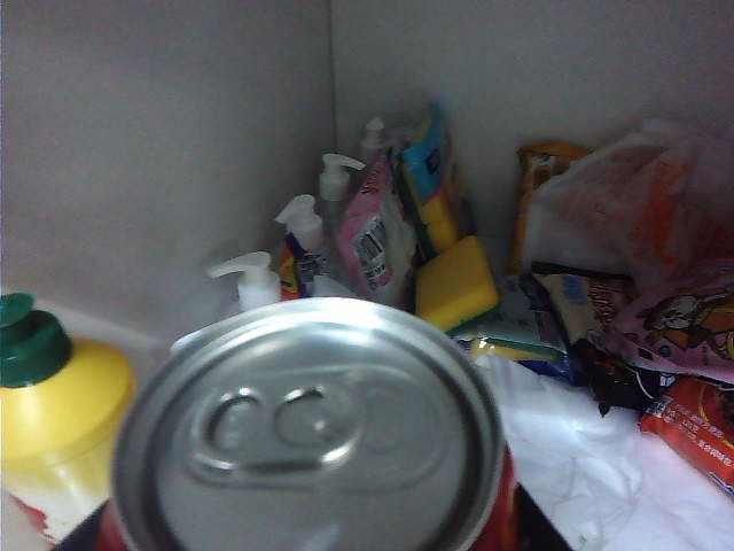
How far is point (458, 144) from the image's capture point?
561mm

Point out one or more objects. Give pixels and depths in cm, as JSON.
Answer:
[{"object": "yellow bottle", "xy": [51, 402], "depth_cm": 18.7}]

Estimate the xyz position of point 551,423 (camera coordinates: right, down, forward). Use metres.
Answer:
(0.136, 0.114, 0.400)

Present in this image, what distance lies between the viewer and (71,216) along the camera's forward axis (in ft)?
0.80

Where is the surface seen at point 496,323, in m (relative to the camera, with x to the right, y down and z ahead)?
(0.104, 0.042, 0.443)

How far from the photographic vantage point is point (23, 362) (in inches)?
6.97

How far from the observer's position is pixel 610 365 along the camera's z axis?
1.360 ft

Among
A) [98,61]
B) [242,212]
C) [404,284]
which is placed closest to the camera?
[98,61]

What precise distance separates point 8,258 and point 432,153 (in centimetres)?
35.5

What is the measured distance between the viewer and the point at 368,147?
1.736 ft

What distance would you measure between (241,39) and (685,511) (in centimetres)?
43.5

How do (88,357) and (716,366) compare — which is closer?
(88,357)

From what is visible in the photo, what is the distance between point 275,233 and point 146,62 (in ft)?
0.68

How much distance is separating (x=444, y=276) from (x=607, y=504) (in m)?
0.22

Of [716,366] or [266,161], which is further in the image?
[266,161]

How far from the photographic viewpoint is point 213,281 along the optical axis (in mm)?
374

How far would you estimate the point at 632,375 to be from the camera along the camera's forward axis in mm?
406

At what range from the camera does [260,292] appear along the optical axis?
35.8 centimetres
